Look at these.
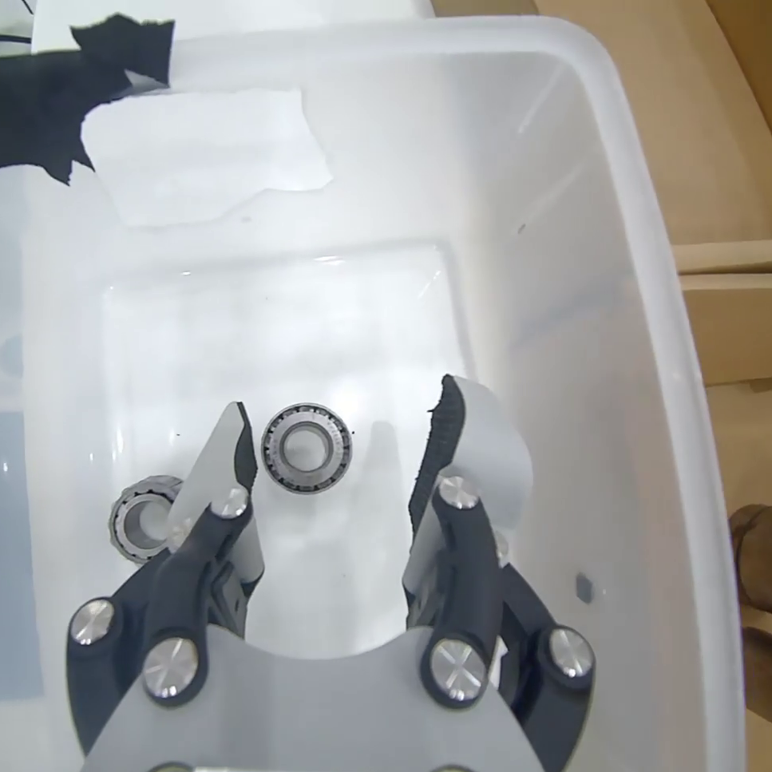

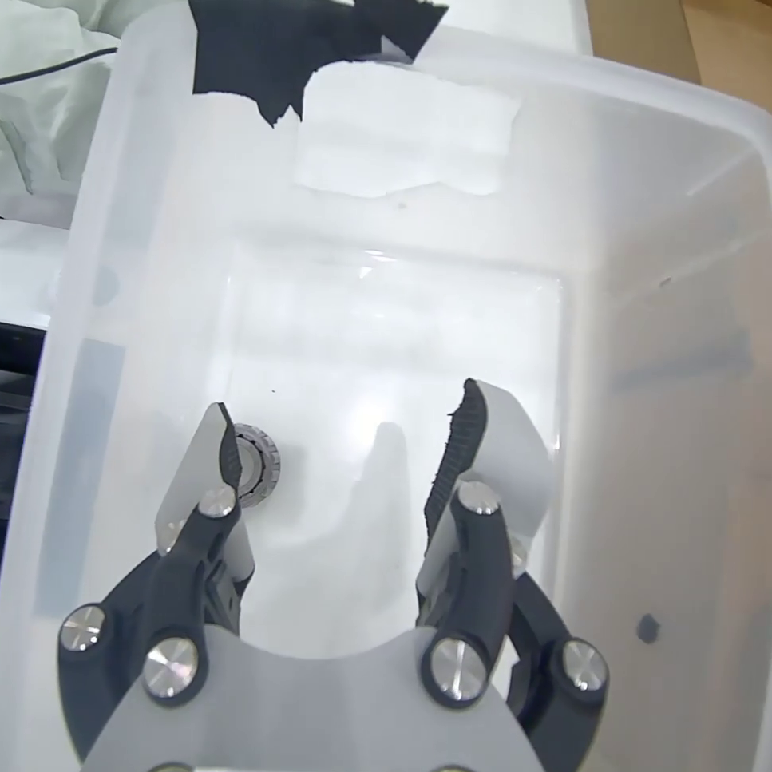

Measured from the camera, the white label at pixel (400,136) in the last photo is 121 millimetres away.
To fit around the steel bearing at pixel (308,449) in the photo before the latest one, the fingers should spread 39 millimetres.
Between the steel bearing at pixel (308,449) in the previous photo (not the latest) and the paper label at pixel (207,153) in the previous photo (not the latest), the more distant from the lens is the steel bearing.
